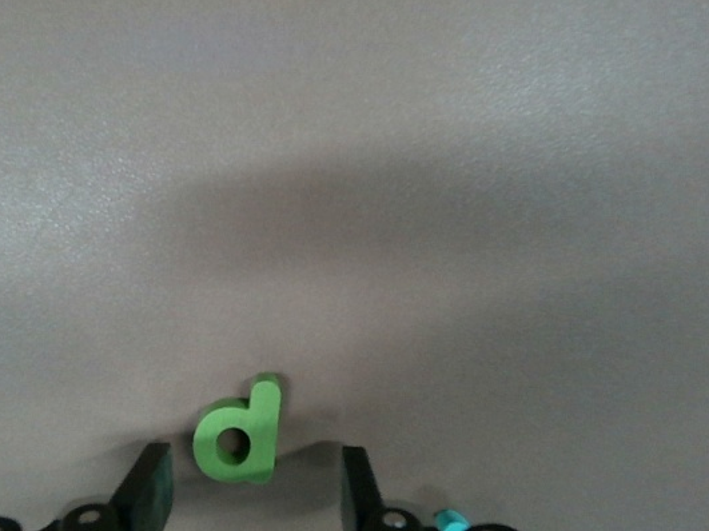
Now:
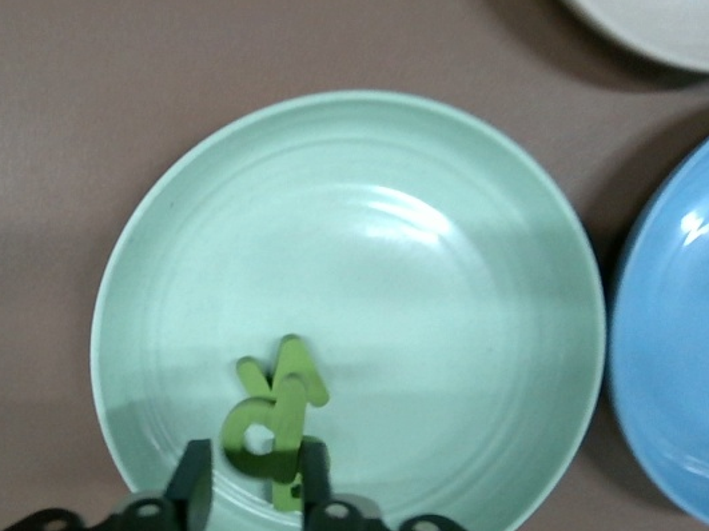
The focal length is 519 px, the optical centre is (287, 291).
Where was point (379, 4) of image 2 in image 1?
out of view
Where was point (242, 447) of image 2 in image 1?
moved
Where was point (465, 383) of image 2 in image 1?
out of view
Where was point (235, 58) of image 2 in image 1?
out of view
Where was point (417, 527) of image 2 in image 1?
on the gripper
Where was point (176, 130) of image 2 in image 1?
out of view
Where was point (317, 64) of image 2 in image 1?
out of view
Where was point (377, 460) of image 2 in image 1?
out of view
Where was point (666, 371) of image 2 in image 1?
out of view
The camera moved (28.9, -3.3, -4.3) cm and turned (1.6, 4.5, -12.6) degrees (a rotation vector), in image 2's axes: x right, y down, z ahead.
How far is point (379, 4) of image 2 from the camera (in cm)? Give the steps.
Match in image 1: out of view, so can't triangulate
Estimated depth: about 20.3 cm
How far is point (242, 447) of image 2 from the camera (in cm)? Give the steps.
Match in image 1: it moved, so can't triangulate
Estimated depth: about 17.3 cm
